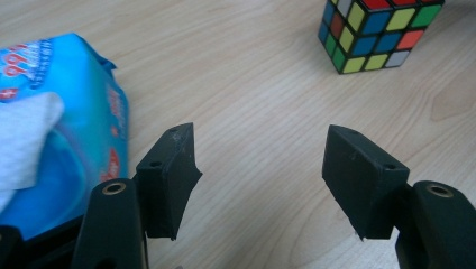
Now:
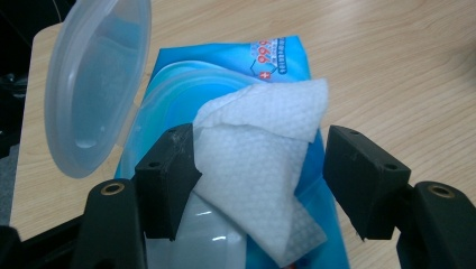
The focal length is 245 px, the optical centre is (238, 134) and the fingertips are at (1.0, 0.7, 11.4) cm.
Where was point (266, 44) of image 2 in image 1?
[20, 49]
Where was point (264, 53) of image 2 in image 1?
[16, 62]
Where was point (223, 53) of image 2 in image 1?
out of view
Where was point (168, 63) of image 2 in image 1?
out of view
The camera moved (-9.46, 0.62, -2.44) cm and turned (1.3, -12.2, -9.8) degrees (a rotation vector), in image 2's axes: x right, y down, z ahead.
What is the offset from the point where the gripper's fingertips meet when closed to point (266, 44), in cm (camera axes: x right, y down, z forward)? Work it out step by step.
In image 1: (20, 49)
Lens distortion: small
Corrected for the turn = (20, 49) rotated by (-1.3, 12.2, 9.8) degrees = (114, 40)
Parallax in x = 114 − 266 = -152 px
Pixels from centre = 114 − 238 = -124 px
Depth = (focal length × move right − pixels from centre × move ahead) / parallax = (245 × (-9.46) − (-124) × (-2.44)) / (-152) = (-2317.7 − 302.56) / (-152) = -2620.26 / (-152) = 17.2 cm
Right of the camera = (x − centre x) × depth / focal length = (266 − 238) × 17.2 / 245 = 2.0 cm
Down from the camera = (y − centre y) × depth / focal length = (44 − 134) × 17.2 / 245 = -6.3 cm
Offset = (right, down, depth) − fingertips = (2.0, -6.3, 17.2) − (1.0, 0.7, 11.4) = (1.0, -7.0, 5.8) cm
Between the fingers? no
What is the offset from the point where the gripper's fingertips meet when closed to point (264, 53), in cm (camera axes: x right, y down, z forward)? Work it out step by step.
In image 1: (16, 62)
Lens distortion: small
Corrected for the turn = (16, 62) rotated by (-1.3, 12.2, 9.8) degrees = (110, 50)
Parallax in x = 110 − 264 = -154 px
Pixels from centre = 110 − 238 = -128 px
Depth = (focal length × move right − pixels from centre × move ahead) / parallax = (245 × (-9.46) − (-128) × (-2.44)) / (-154) = (-2317.7 − 312.32) / (-154) = -2630.02 / (-154) = 17.1 cm
Right of the camera = (x − centre x) × depth / focal length = (264 − 238) × 17.1 / 245 = 1.8 cm
Down from the camera = (y − centre y) × depth / focal length = (53 − 134) × 17.1 / 245 = -5.7 cm
Offset = (right, down, depth) − fingertips = (1.8, -5.7, 17.1) − (1.0, 0.7, 11.4) = (0.8, -6.4, 5.7) cm
Between the fingers? no
